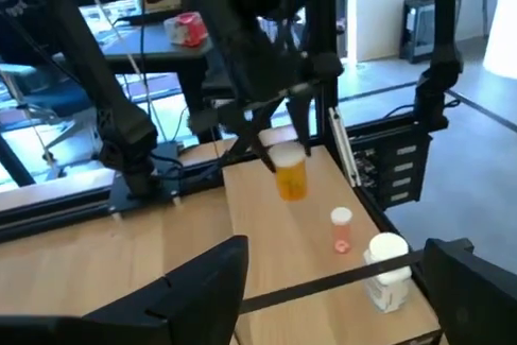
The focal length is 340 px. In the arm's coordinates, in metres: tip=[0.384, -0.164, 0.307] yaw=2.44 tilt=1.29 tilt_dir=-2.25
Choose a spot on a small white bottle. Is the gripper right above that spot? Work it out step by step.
Small white bottle: at (389, 245)
Where the gripper would land: below the image
Gap right in the image ≈ 0.062 m
Gap up in the image ≈ 0.175 m
Image right, in the arm's axes = (cos(yaw), sin(yaw)) = (cos(2.44), sin(2.44)) = (-0.764, 0.645)
Image up, in the arm's axes = (-sin(yaw), cos(yaw)) = (-0.645, -0.764)
Move = gap right * image right + gap up * image up = 0.062 * (-0.764, 0.645) + 0.175 * (-0.645, -0.764) = (-0.160, -0.094) m
New position = tip + move = (0.384, -0.164) + (-0.160, -0.094) = (0.224, -0.258) m
Distance to move = sqrt((-0.160)^2 + (-0.094)^2) = 0.186 m
Lined up (within 0.02 m)? 0.186 >= 0.02, so no
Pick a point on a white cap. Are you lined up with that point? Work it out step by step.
White cap: at (341, 213)
Where the gripper would land: below the image
Gap right in the image ≈ 0.019 m
Gap up in the image ≈ 0.253 m
Image right, in the arm's axes = (cos(yaw), sin(yaw)) = (cos(2.44), sin(2.44)) = (-0.764, 0.645)
Image up, in the arm's axes = (-sin(yaw), cos(yaw)) = (-0.645, -0.764)
Move = gap right * image right + gap up * image up = 0.019 * (-0.764, 0.645) + 0.253 * (-0.645, -0.764) = (-0.178, -0.181) m
New position = tip + move = (0.384, -0.164) + (-0.178, -0.181) = (0.206, -0.345) m
Distance to move = sqrt((-0.178)^2 + (-0.181)^2) = 0.254 m
Lined up (within 0.02 m)? 0.254 >= 0.02, so no
